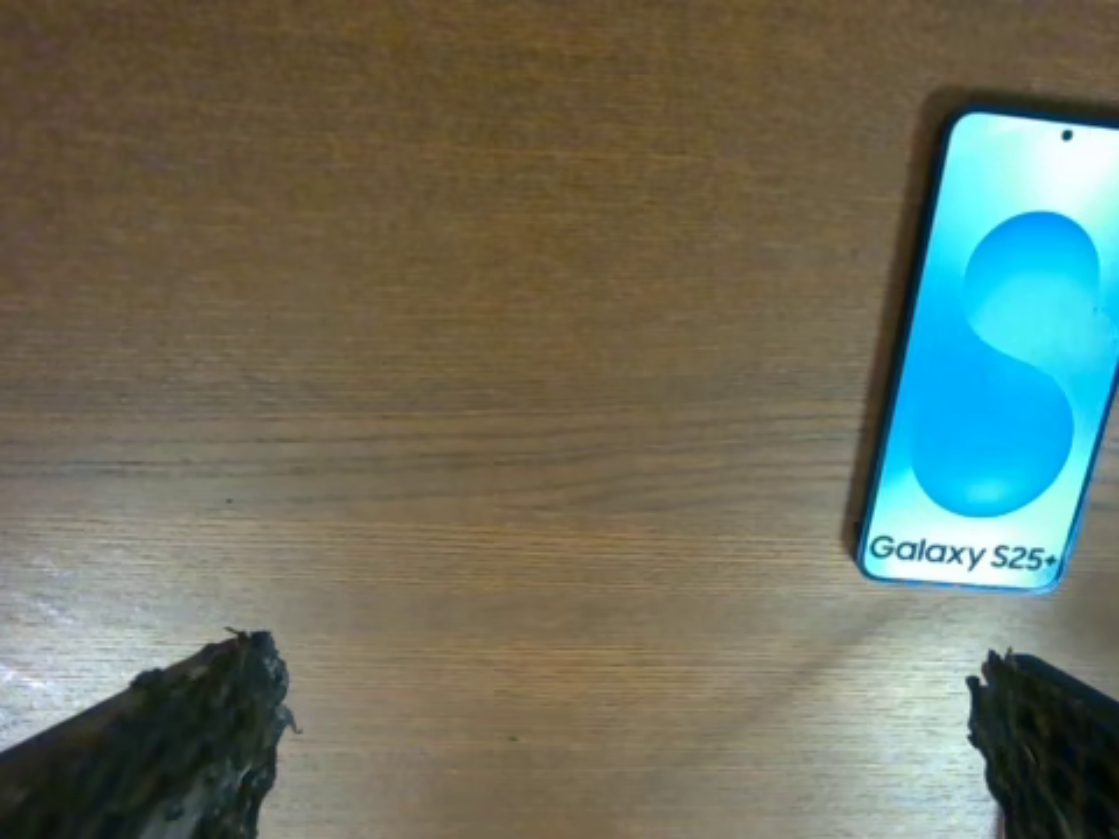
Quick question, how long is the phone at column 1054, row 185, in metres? My estimate is 0.156 m.
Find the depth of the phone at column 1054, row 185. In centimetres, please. The phone at column 1054, row 185 sits about 23.2 cm away.
